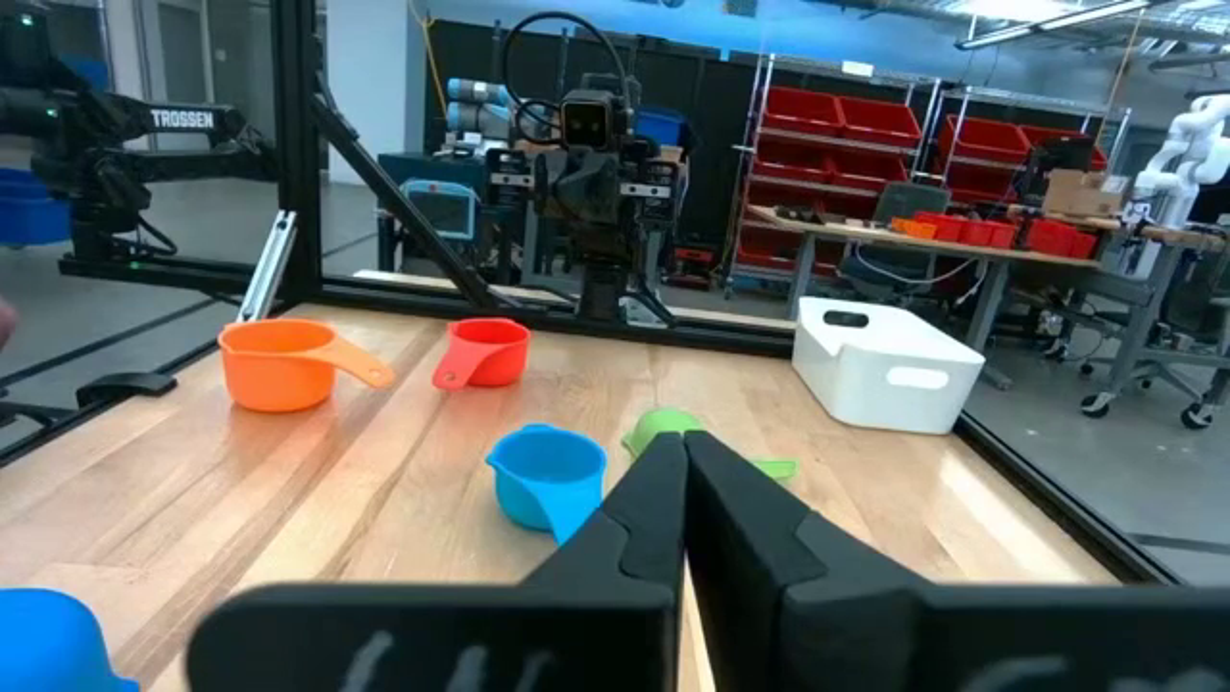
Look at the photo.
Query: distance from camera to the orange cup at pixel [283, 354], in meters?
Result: Maybe 0.456 meters.
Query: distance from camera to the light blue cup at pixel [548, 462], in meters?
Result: Maybe 0.421 meters.
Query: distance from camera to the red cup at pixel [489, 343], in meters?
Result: Maybe 0.541 meters.
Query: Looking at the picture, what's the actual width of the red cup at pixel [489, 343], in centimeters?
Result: Somewhere near 7.5 centimeters.
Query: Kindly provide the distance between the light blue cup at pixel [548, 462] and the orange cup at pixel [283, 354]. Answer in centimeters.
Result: Estimated: 21.4 centimeters.
